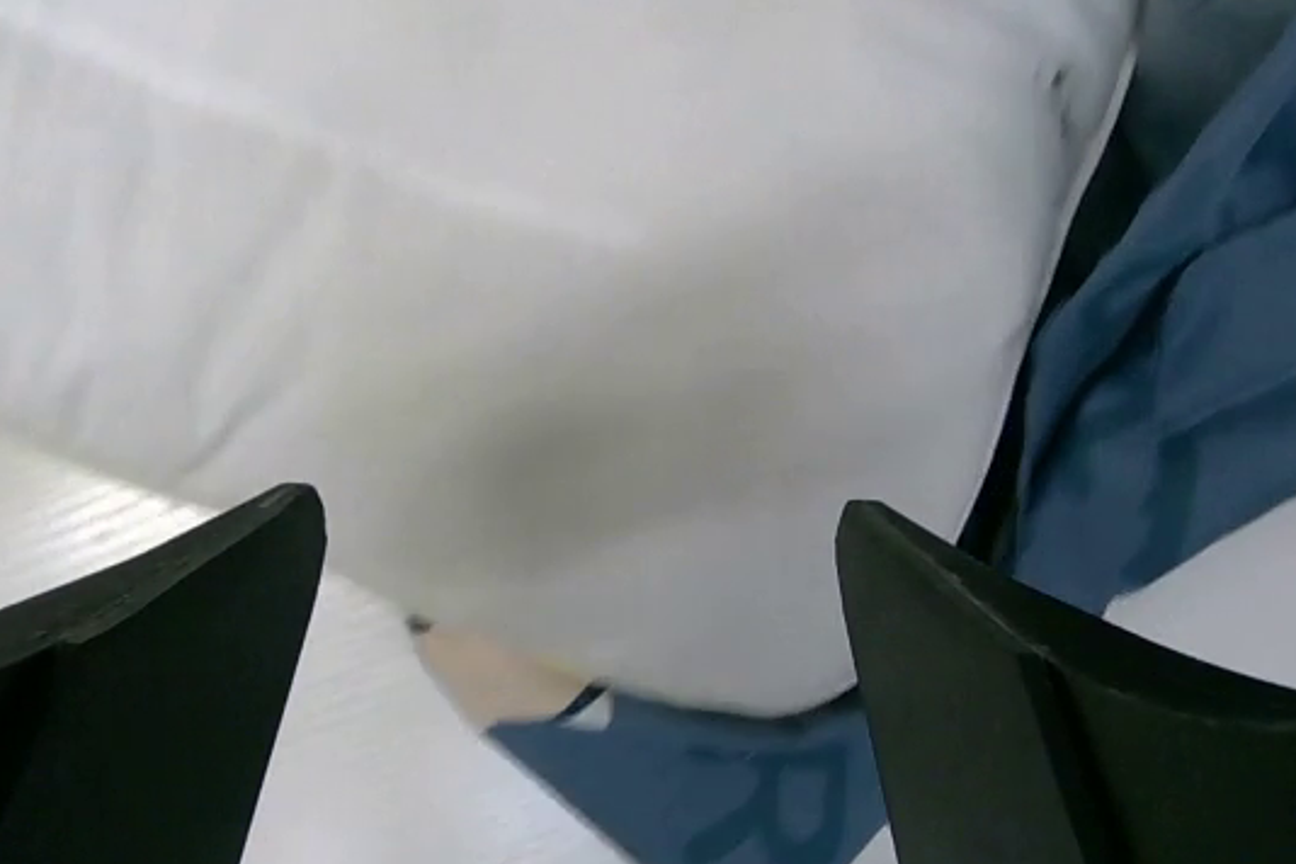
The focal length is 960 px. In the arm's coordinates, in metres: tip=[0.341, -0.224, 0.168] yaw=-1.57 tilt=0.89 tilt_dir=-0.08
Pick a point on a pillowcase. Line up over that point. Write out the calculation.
Pillowcase: pixel (785, 814)
Spot straight below the gripper: (557, 484)
Gap right in the picture ≈ 0.078 m
Gap up in the picture ≈ -0.112 m
Picture right, in the arm's axes = (cos(yaw), sin(yaw)) = (cos(-1.57), sin(-1.57)) = (0.001, -1.000)
Picture up, in the arm's axes = (-sin(yaw), cos(yaw)) = (1.000, 0.001)
Move = gap right × picture right + gap up × picture up = 0.078 × (0.001, -1.000) + (-0.112) × (1.000, 0.001) = (-0.112, -0.078) m
New position = tip + move = (0.341, -0.224) + (-0.112, -0.078) = (0.229, -0.302) m
Distance to move = √((-0.112)² + (-0.078)²) = 0.136 m
Lined up before the move (within 0.02 m)? 0.136 ≥ 0.02, so no
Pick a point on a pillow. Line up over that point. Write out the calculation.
Pillow: pixel (518, 183)
Spot straight below the gripper: (557, 484)
Gap right in the picture ≈ -0.009 m
Gap up in the picture ≈ 0.067 m
Picture right, in the arm's axes = (cos(yaw), sin(yaw)) = (cos(-1.57), sin(-1.57)) = (0.001, -1.000)
Picture up, in the arm's axes = (-sin(yaw), cos(yaw)) = (1.000, 0.001)
Move = gap right × picture right + gap up × picture up = -0.009 × (0.001, -1.000) + 0.067 × (1.000, 0.001) = (0.067, 0.009) m
New position = tip + move = (0.341, -0.224) + (0.067, 0.009) = (0.408, -0.215) m
Distance to move = √(0.067² + 0.009²) = 0.068 m
Lined up before the move (within 0.02 m)? 0.068 ≥ 0.02, so no
